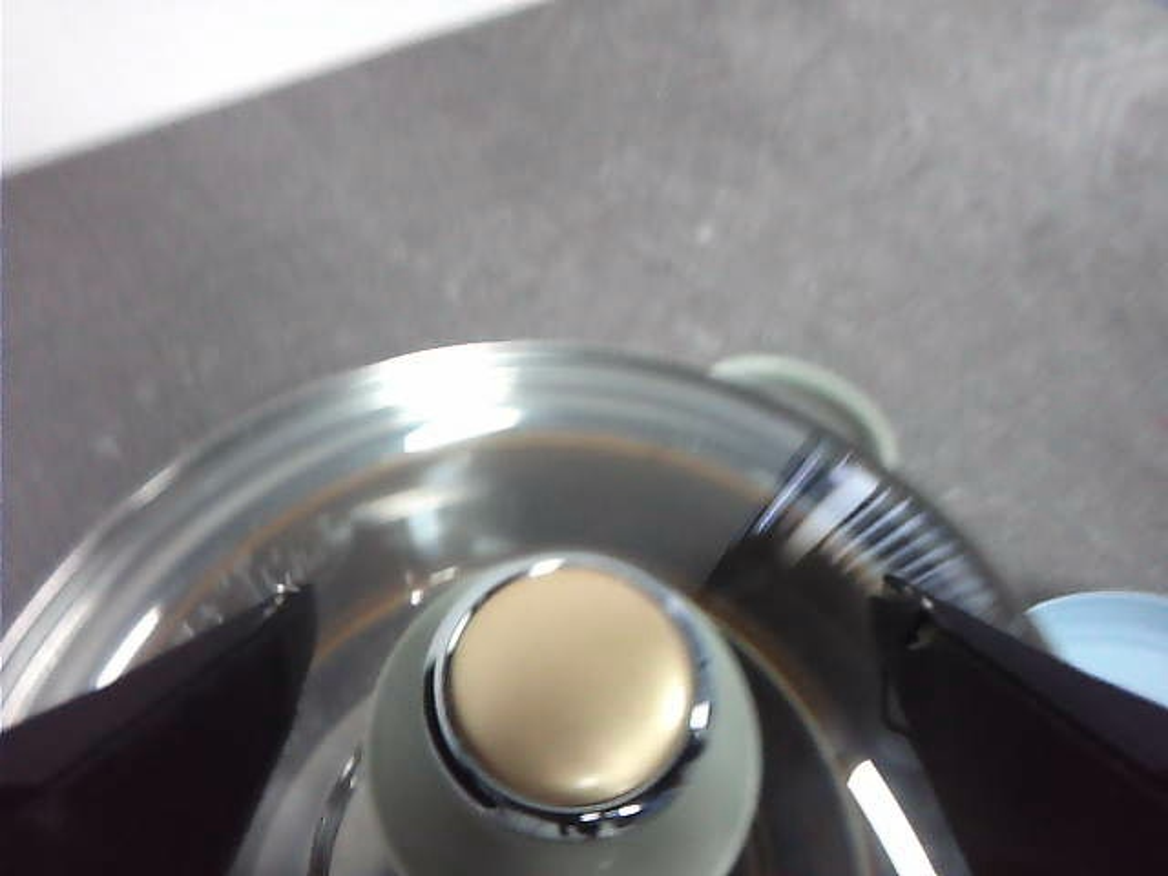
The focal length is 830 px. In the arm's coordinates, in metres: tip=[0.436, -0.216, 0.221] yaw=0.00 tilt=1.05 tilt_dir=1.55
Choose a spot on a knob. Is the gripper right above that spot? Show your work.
Knob: pixel (570, 701)
Where the gripper would land: (594, 638)
Gap right in the picture ≈ -0.004 m
Gap up in the picture ≈ -0.011 m
Picture right, in the arm's axes = (cos(yaw), sin(yaw)) = (cos(0.00), sin(0.00)) = (1.000, 0.000)
Picture up, in the arm's axes = (-sin(yaw), cos(yaw)) = (0.000, 1.000)
Move = gap right × picture right + gap up × picture up = -0.004 × (1.000, 0.000) + (-0.011) × (0.000, 1.000) = (-0.004, -0.011) m
Target = tip + move = (0.436, -0.216) + (-0.004, -0.011) = (0.432, -0.227) m
Length of the move = √((-0.004)² + (-0.011)²) = 0.012 m
Lined up (within 0.02 m)? 0.012 < 0.02, so yes
